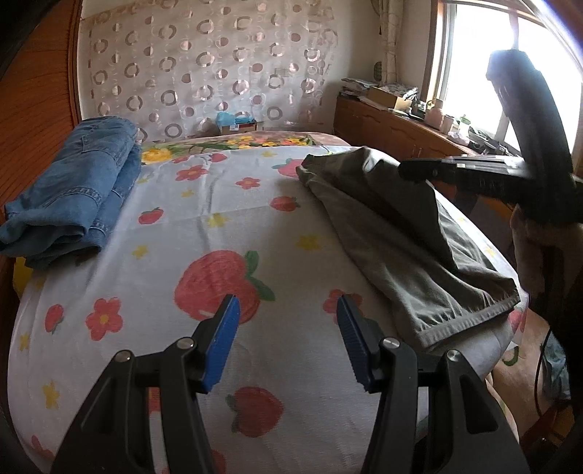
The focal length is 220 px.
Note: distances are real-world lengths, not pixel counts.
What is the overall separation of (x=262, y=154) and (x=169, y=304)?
318 mm

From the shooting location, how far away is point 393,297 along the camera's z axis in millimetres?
165

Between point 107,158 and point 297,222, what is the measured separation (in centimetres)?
25.8

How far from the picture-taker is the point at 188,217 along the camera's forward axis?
0.785ft

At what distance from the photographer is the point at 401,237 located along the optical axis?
0.670 feet

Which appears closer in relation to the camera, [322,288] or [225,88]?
[322,288]

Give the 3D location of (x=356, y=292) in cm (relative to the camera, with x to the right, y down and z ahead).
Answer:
(5.7, 4.3, 18.3)

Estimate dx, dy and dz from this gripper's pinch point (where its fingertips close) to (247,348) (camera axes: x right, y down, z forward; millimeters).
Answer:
(-29, 38, 10)

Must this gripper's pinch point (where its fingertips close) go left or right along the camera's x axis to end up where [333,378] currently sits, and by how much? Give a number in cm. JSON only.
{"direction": "right", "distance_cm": 2.9}

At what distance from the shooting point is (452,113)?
1117 millimetres

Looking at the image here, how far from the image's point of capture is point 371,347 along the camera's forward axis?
0.240ft

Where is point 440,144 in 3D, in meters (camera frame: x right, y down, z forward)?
(0.935, -0.603, 1.058)

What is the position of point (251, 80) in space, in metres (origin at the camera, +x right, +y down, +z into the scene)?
(-0.338, -1.416, 1.570)

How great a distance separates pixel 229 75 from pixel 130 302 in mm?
2019

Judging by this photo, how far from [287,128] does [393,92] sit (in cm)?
105.4

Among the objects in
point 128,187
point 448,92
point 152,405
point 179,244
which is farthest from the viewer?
point 448,92

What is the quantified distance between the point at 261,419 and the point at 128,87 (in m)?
2.204

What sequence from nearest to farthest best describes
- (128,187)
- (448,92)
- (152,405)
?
(152,405) < (128,187) < (448,92)

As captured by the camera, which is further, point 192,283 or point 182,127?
point 182,127

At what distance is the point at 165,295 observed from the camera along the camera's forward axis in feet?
0.535

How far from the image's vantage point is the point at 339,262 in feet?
0.682

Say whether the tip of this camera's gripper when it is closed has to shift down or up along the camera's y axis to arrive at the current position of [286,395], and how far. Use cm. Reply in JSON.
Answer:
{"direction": "down", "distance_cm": 6.2}

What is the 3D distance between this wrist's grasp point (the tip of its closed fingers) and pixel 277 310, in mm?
40

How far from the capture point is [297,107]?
1.832 m

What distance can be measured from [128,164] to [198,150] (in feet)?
3.105

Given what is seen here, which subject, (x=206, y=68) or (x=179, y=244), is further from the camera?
(x=206, y=68)

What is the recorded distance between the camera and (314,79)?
1673mm
